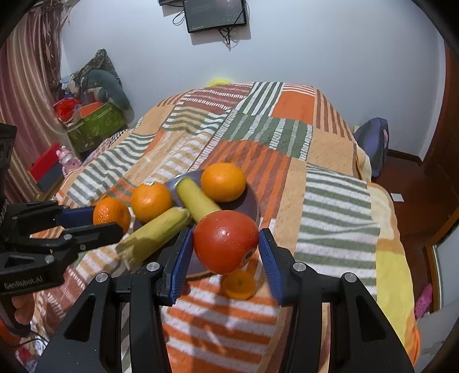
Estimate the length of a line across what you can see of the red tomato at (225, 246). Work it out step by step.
Actual span ≈ 4.3 cm
Edge pixels: (225, 210), (225, 274)
Span in pixels = 274 - 210 = 64 px
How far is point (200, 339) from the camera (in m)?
0.131
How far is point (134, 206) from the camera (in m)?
0.238
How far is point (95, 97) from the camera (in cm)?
107.0
